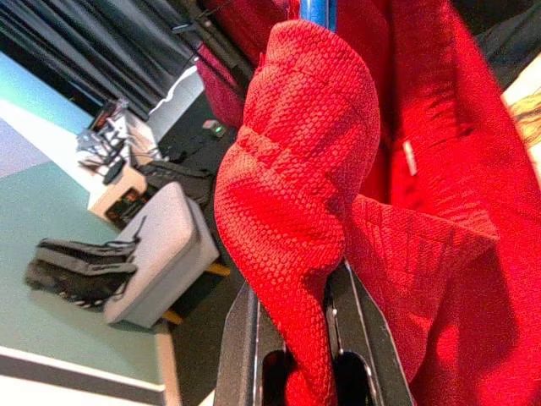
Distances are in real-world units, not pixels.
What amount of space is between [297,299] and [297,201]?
1.9 cm

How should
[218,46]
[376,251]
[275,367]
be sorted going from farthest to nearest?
[218,46] > [376,251] > [275,367]

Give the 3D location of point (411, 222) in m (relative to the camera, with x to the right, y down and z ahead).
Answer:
(0.042, 0.006, 0.104)

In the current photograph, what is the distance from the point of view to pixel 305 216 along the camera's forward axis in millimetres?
67

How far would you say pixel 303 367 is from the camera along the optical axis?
0.063 m

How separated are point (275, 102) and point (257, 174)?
17 millimetres

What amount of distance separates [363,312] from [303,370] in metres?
0.016

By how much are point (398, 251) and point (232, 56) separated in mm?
878

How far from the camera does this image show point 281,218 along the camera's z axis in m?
0.067

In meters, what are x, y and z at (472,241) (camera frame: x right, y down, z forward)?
(0.063, 0.012, 0.108)

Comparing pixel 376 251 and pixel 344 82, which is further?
pixel 376 251

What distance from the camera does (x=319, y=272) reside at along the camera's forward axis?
0.220 feet

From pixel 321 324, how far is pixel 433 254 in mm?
58

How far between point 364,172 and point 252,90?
32 millimetres

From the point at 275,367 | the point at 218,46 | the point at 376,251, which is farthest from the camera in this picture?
the point at 218,46

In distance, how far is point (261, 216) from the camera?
0.068 meters

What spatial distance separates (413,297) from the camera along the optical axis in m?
0.107

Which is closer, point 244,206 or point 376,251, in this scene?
point 244,206

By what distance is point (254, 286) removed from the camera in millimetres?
66

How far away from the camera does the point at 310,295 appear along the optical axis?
6.5 cm

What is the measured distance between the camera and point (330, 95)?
0.073 metres

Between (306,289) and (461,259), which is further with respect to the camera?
(461,259)

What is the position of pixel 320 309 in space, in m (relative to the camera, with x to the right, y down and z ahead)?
(0.009, 0.021, 0.067)
